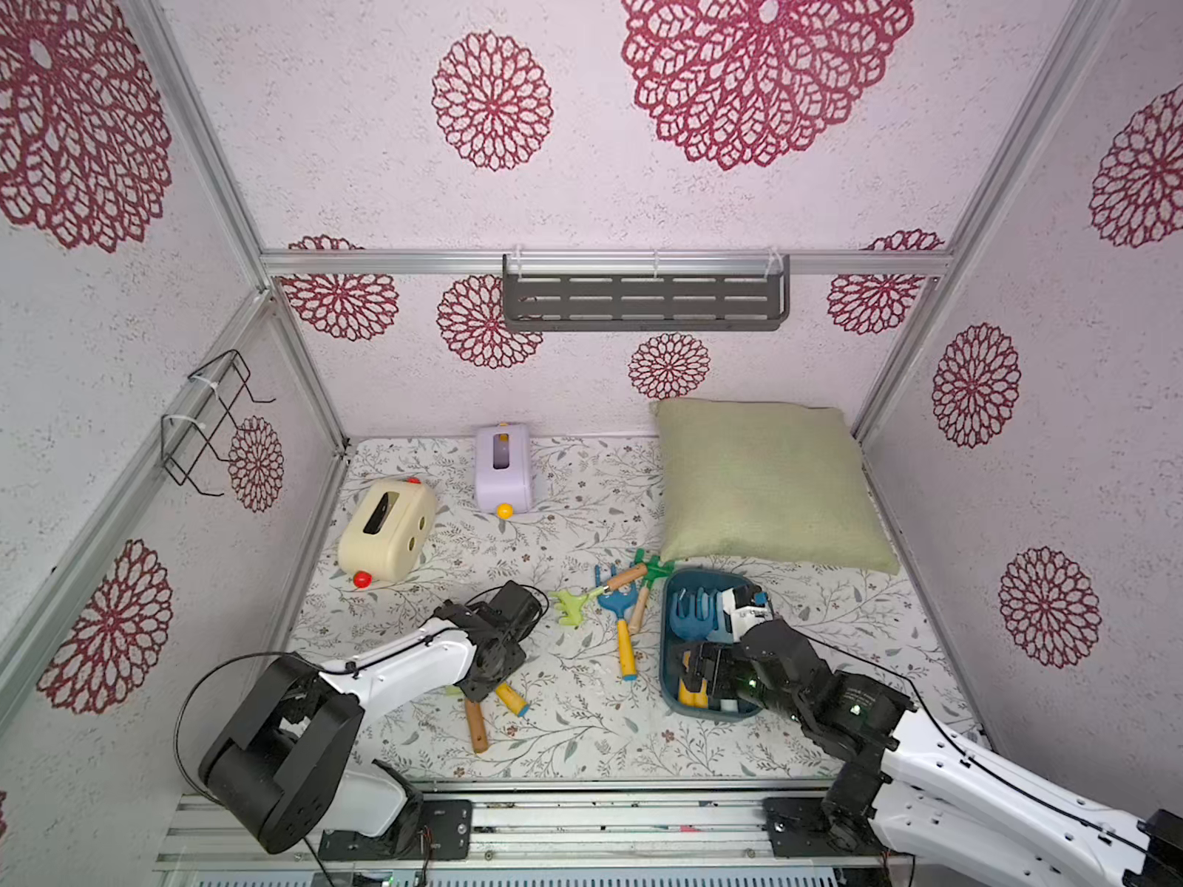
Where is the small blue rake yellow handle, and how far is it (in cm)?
(621, 601), 98.2 cm
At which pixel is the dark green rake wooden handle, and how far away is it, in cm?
(656, 569), 101.8 cm
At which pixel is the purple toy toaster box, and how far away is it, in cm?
(503, 477), 105.0 cm
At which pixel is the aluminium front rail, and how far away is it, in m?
(502, 829), 0.769 m
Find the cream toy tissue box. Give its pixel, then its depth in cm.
(387, 526), 97.0 cm
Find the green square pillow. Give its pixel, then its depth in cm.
(755, 482), 99.6 cm
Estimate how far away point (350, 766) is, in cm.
57.3
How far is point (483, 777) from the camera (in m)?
0.805
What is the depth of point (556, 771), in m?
0.806
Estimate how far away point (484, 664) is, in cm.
64.8
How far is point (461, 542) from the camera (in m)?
1.069
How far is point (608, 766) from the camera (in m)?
0.812
